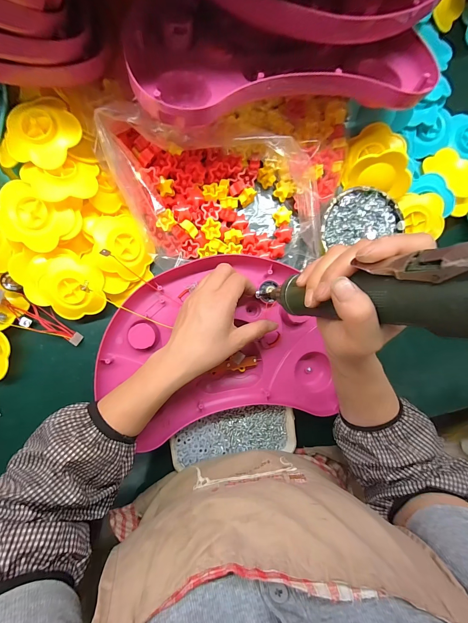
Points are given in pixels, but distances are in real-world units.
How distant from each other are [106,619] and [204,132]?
47.1 centimetres

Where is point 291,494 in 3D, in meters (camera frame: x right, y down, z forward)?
(0.048, 0.156, 0.216)

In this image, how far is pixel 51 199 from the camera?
0.998 ft

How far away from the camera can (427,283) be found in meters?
0.164

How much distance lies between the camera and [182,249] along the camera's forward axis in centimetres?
37.8

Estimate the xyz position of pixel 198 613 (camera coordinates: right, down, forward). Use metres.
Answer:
(-0.022, 0.190, 0.148)

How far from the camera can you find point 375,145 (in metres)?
0.409

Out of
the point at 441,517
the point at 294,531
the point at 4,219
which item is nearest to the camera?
the point at 294,531

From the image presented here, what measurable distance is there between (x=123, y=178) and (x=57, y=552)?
1.255 ft

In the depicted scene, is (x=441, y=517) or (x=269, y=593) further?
(x=441, y=517)

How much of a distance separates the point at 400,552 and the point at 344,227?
35.5 centimetres

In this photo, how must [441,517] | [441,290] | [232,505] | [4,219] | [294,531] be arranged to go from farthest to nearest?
[4,219]
[441,517]
[232,505]
[294,531]
[441,290]

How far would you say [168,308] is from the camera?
1.165 ft

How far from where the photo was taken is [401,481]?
0.296 metres

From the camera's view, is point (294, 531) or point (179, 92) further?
point (179, 92)

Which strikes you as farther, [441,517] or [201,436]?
[201,436]

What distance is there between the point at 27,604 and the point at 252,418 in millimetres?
282

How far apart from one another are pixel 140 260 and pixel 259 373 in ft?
0.723

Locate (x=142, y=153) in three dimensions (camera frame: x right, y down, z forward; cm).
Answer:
(-11.6, -19.2, 35.5)

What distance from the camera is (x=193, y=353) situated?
0.913ft

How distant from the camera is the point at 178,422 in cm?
34.3

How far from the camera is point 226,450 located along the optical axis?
0.363 meters

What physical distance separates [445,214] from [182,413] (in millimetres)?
460
